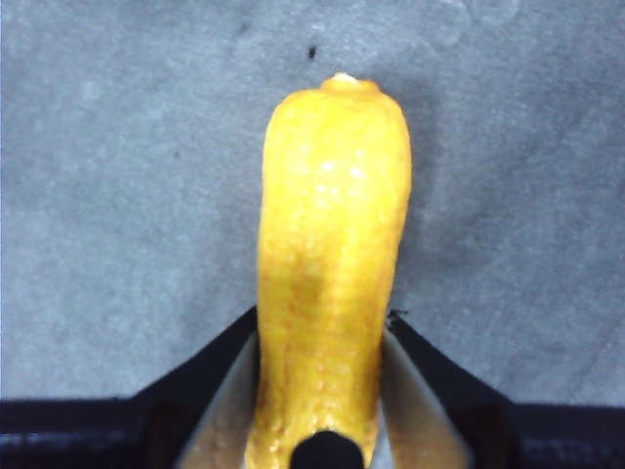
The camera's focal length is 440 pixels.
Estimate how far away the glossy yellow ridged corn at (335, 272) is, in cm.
11.3
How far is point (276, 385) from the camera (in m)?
0.109
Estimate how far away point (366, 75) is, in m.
0.146
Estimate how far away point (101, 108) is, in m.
0.150
